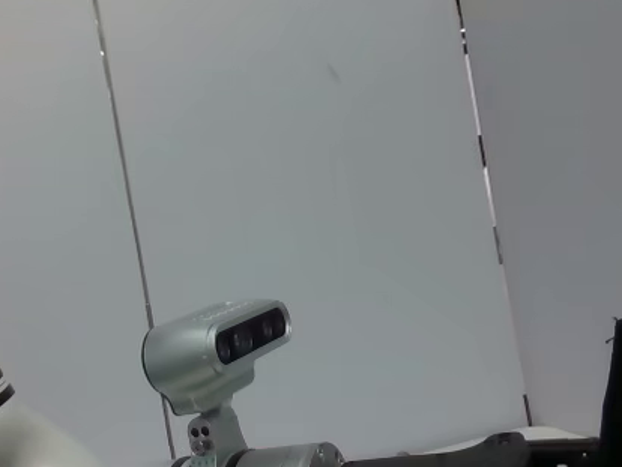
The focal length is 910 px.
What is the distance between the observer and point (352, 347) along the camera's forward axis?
39.54 inches

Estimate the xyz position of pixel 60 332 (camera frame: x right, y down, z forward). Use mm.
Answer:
(-252, 100, 914)

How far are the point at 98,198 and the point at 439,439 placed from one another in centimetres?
46.4

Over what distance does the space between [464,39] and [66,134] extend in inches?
18.08

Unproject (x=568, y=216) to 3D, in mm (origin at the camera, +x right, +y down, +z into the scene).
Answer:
(265, -17, 947)

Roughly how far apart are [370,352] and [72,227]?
0.349m

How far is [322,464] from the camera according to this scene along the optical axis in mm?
491

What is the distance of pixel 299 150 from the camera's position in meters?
0.993

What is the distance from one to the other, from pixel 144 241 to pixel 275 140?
0.179m

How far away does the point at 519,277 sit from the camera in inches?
40.99

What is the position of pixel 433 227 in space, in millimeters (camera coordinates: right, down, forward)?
(139, -7, 1038)

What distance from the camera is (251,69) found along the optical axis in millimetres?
979

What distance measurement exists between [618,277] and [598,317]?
0.057m

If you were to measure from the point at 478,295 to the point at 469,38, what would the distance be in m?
0.293

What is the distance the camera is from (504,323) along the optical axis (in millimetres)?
1065

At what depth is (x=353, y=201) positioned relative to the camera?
39.77 inches

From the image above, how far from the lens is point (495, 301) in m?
1.061

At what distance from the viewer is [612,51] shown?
0.845 metres
